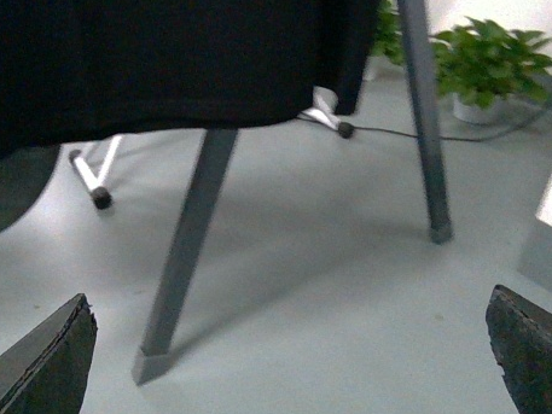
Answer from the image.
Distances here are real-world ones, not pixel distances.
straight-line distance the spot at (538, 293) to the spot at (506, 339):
96cm.
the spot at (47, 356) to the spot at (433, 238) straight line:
108cm.
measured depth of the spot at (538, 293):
94cm.
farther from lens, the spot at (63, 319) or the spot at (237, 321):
The spot at (237, 321).
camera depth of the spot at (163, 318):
68cm.
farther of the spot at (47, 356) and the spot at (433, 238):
The spot at (433, 238).
